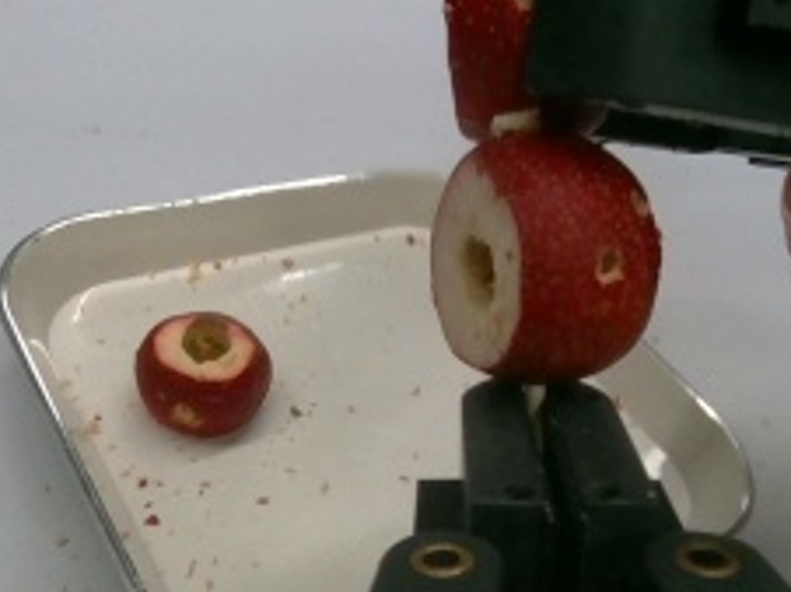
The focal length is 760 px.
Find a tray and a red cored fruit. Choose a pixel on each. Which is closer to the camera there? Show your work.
Tray: pixel (253, 523), depth ≈ 16.4 cm
Red cored fruit: pixel (547, 243), depth ≈ 7.3 cm
Compare the depths: 7.3 < 16.4
Closer to the camera: red cored fruit
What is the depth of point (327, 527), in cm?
16.8
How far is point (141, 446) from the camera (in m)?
0.169
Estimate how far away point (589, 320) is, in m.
0.076
